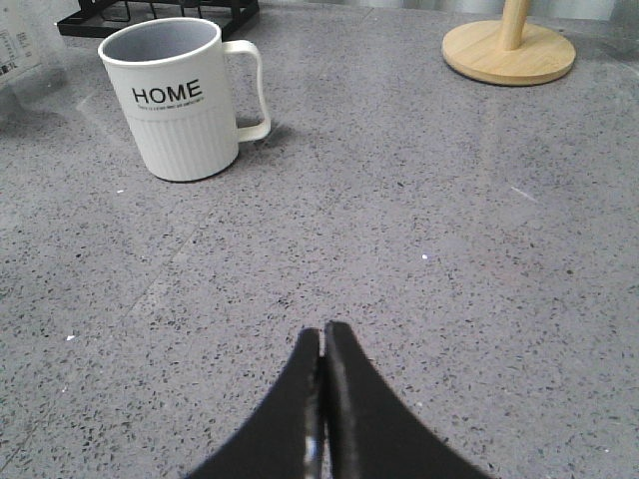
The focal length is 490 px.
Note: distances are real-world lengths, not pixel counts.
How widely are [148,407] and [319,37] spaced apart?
1.513 ft

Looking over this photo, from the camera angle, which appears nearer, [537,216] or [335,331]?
[335,331]

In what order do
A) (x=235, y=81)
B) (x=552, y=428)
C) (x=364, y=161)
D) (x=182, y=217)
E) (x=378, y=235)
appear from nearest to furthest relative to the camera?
(x=552, y=428) → (x=378, y=235) → (x=182, y=217) → (x=364, y=161) → (x=235, y=81)

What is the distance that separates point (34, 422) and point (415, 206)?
0.247 meters

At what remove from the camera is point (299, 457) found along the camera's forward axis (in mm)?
66

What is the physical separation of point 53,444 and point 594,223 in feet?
1.054

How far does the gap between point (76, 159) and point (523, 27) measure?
41.2 centimetres

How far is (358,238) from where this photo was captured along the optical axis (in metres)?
0.312

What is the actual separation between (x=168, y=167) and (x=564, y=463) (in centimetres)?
29.8

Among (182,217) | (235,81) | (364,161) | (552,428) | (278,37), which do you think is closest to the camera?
(552,428)

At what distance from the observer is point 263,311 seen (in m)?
0.272

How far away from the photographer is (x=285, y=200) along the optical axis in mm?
345

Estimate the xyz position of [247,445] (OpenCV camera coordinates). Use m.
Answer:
(-0.011, 0.031, 0.070)

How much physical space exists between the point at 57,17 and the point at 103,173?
0.446 meters

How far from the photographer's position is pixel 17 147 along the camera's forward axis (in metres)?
0.429

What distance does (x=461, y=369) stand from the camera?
23.9cm

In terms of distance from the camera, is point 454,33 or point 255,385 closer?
point 255,385

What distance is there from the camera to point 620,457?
0.205 meters

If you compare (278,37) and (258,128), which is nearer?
(258,128)

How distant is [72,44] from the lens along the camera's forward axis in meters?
0.608

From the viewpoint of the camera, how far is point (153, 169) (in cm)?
36.6

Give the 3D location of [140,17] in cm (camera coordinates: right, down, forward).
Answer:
(-23.8, -27.5, 64.0)

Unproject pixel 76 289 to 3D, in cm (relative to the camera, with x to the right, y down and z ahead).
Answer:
(-14.7, 3.6, 29.4)
